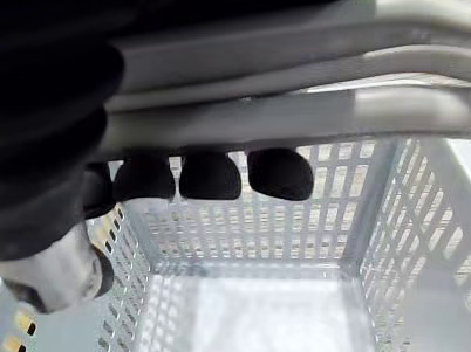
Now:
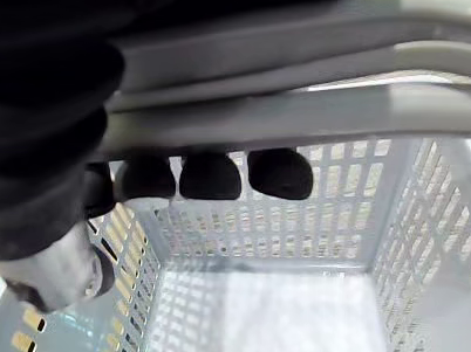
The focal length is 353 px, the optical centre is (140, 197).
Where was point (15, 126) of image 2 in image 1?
on the gripper
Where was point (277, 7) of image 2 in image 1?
on the gripper
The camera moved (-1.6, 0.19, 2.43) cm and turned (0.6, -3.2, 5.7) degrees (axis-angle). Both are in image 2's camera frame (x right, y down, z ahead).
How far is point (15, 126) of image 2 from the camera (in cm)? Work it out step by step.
Match in image 1: it moves with the camera, so can't triangulate
Estimated depth ≈ 5.1 cm
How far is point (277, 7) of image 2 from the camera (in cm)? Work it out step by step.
Match in image 1: it moves with the camera, so can't triangulate
Estimated depth ≈ 6.4 cm
